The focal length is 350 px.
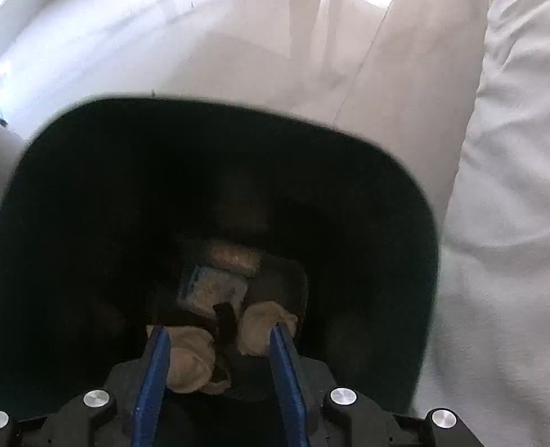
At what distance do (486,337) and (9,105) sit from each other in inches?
28.83

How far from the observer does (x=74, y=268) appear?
0.216 metres

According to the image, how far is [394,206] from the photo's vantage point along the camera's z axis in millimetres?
164

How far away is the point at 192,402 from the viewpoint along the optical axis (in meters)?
0.342

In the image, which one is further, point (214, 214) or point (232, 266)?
point (232, 266)

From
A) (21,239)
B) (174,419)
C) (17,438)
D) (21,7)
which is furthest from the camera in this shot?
(21,7)

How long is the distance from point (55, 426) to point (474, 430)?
139 mm

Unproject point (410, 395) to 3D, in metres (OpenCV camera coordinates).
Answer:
(0.060, 0.071, 0.125)

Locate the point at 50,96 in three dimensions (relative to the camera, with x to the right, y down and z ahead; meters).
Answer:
(-0.381, -0.231, 0.478)

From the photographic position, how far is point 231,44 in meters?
0.506

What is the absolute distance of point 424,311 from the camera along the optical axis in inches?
5.46

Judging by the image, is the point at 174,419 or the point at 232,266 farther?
the point at 232,266

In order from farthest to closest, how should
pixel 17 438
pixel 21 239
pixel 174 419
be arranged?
pixel 174 419 → pixel 21 239 → pixel 17 438

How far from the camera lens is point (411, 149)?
1.536ft

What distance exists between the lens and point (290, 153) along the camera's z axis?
17.9 centimetres

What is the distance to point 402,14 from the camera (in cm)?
54.3

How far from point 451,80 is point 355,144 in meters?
0.495

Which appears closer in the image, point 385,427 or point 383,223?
point 385,427

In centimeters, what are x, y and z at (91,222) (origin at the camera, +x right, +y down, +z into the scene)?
(-13.1, -0.2, 22.3)

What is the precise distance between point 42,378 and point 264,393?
25.5 centimetres

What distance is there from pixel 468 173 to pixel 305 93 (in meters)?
0.313

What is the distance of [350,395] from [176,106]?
0.482 feet

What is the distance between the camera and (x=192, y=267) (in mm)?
399
